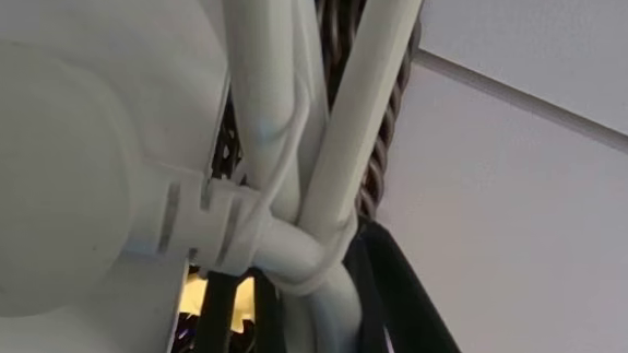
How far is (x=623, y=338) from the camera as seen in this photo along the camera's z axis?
0.679 feet

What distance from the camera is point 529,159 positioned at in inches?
7.70

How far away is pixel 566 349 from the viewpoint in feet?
0.723

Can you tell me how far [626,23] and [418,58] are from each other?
5.3cm

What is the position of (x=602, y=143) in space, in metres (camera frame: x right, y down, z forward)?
(0.071, -0.008, 0.182)

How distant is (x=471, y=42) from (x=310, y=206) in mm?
73

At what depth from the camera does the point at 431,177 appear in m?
0.216

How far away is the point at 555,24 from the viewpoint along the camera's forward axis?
0.175 meters

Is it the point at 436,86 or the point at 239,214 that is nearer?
the point at 239,214

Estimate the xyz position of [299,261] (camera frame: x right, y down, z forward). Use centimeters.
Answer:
(-0.3, 1.7, 13.7)

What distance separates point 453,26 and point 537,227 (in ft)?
0.201

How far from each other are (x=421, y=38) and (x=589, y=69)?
4.3cm

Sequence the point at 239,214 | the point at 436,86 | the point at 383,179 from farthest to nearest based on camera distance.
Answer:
the point at 383,179 → the point at 436,86 → the point at 239,214

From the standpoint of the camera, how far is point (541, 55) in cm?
18.0

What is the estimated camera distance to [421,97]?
0.205 m

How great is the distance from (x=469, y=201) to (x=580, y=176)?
3.4 centimetres

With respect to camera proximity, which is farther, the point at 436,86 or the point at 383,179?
the point at 383,179

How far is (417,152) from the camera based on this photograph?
0.703 feet

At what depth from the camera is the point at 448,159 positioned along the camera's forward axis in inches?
8.26

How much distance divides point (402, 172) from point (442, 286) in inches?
1.72

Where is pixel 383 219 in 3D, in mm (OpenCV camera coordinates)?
(22, 15, 236)

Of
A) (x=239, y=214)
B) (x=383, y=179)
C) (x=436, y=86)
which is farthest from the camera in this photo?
(x=383, y=179)

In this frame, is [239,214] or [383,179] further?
[383,179]
